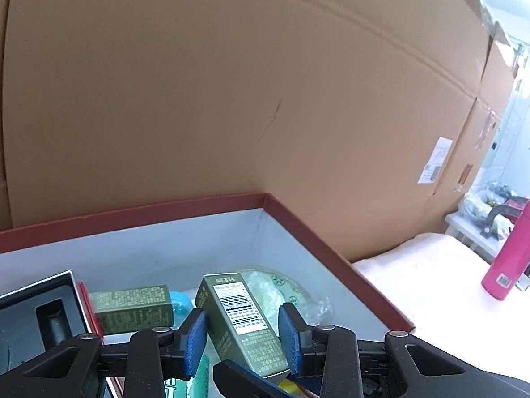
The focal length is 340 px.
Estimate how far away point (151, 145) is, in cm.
22.9
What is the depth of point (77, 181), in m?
0.21
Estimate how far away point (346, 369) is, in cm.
7.7
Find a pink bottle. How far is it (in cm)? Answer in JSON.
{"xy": [506, 261], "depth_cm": 45.1}
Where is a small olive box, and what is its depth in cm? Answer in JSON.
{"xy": [240, 334], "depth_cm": 13.6}
